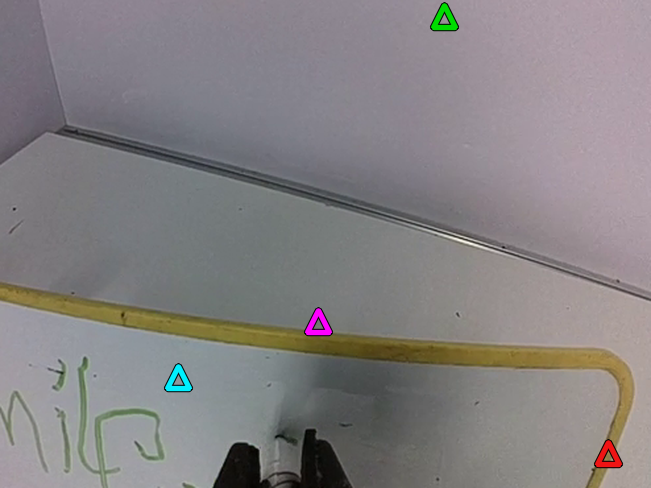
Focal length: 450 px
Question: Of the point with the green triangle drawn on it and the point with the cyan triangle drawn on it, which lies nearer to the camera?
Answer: The point with the cyan triangle drawn on it.

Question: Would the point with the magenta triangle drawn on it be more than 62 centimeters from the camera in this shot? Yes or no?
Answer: No.

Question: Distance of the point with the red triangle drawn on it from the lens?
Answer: 14.4 centimeters.

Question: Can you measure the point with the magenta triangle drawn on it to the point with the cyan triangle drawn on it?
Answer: 24.9 centimeters.

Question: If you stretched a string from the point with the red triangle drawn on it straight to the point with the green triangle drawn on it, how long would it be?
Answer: 37.0 centimeters.

